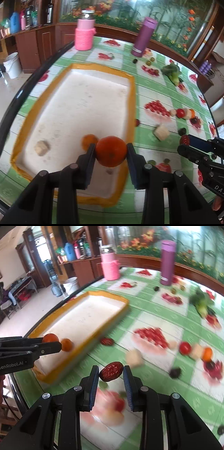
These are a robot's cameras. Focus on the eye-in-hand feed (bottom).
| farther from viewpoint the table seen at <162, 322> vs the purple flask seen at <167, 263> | the purple flask |
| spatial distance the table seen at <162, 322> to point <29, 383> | 38.9 centimeters |
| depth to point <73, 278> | 175.0 centimeters |
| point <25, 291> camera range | 270.4 centimeters |
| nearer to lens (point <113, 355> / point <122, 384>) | point <122, 384> |
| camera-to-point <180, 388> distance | 16.3 centimeters |
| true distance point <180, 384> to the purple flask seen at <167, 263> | 43.9 centimeters |
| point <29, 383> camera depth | 18.8 centimeters |
